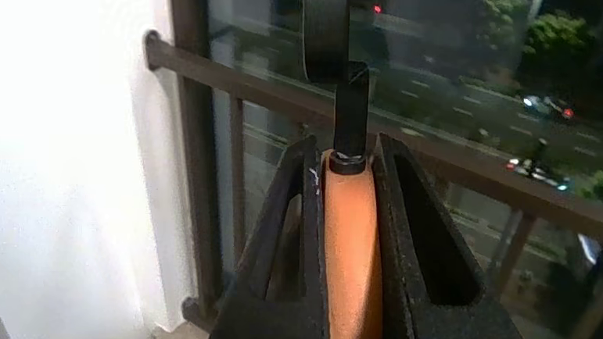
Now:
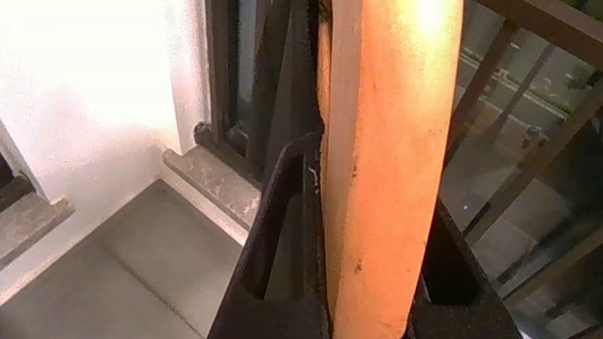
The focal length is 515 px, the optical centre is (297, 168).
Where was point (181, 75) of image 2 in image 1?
[167, 254]
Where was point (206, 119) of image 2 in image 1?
[193, 293]
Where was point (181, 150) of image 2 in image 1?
[169, 327]
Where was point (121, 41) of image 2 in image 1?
[113, 227]
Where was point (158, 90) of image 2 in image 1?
[146, 270]
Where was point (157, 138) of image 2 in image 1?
[145, 317]
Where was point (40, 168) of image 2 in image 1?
out of view
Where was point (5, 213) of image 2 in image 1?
out of view
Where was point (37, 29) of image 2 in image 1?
[38, 223]
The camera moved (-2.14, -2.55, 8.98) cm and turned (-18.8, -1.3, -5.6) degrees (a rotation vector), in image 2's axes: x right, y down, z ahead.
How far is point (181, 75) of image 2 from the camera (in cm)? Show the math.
In image 1: (167, 254)
Lens distortion: small
Corrected for the turn = (167, 254) rotated by (18.8, 1.3, 5.6) degrees = (180, 71)
Disparity in y = 71 - 75 = -4 px, too small to triangulate
Depth by eye ≈ 123.6 cm
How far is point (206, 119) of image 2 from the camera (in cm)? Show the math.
In image 1: (193, 293)
Lens distortion: small
Corrected for the turn = (193, 293) rotated by (18.8, 1.3, 5.6) degrees = (204, 112)
Disparity in y = 112 - 119 = -7 px, too small to triangulate
Depth by eye ≈ 138.7 cm
